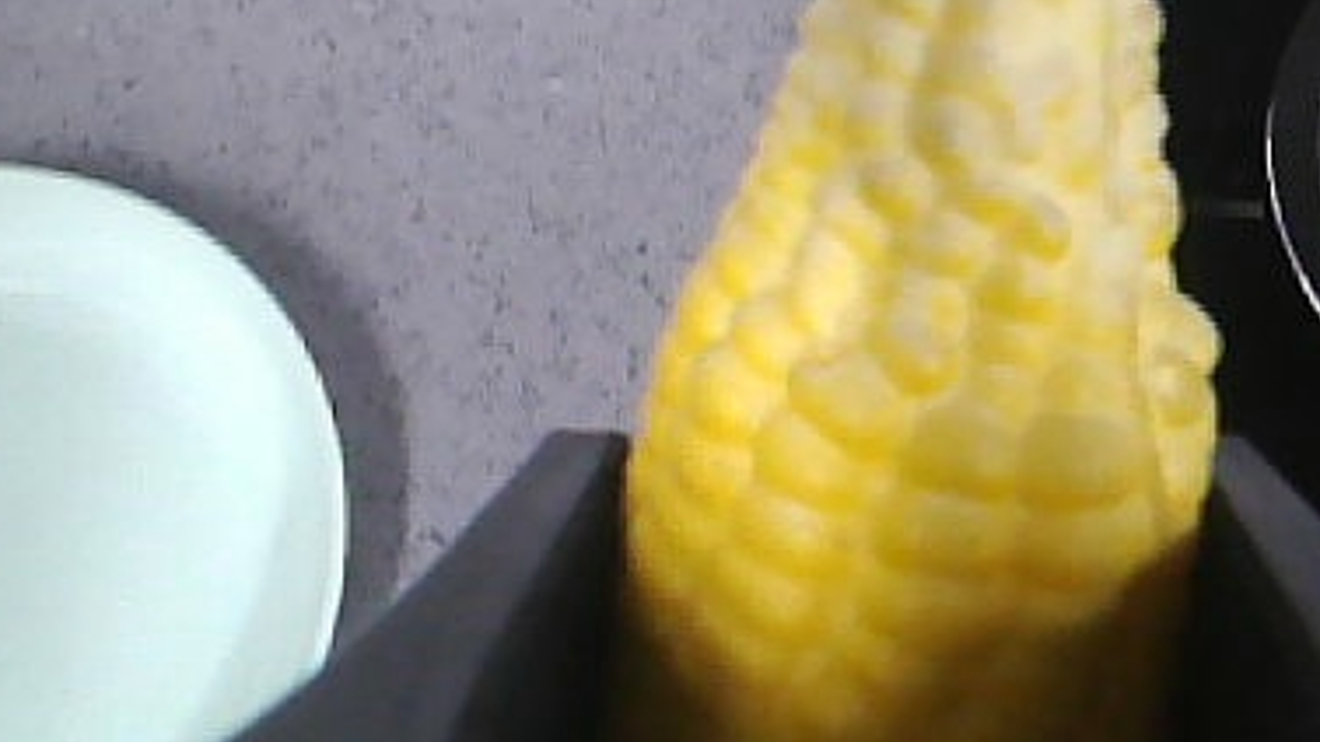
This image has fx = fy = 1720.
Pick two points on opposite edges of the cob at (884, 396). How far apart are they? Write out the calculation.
Actual span ≈ 3.4 cm
Edge pixels: (654, 378), (1212, 423)
Span in pixels = √((1212 - 654)² + (423 - 378)²) = 560 px
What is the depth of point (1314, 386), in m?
0.444
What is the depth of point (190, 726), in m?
0.375
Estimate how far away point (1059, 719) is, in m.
0.098
